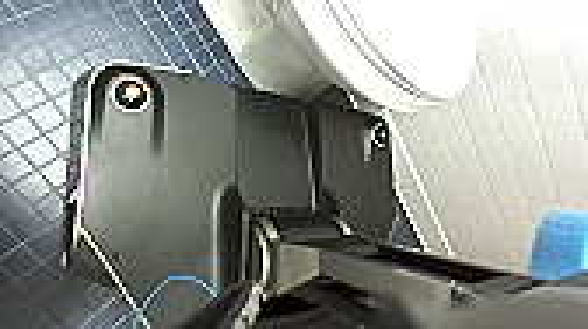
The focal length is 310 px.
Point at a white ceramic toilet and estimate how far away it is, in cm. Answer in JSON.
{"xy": [390, 47], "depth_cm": 49.5}
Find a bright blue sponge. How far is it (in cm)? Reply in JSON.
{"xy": [561, 250], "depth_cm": 38.6}
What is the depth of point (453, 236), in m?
1.175
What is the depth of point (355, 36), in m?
0.492
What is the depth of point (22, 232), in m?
0.618
